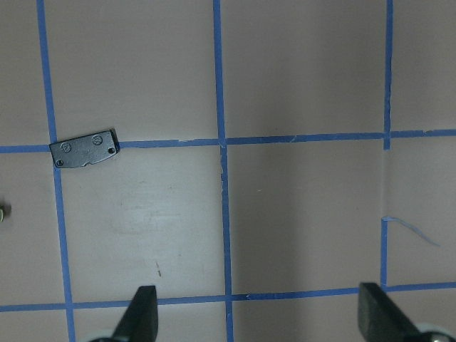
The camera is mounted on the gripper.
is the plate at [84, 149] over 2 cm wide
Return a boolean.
True
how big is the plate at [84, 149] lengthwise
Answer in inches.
3.7 in.
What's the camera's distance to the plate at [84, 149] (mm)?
464 mm.
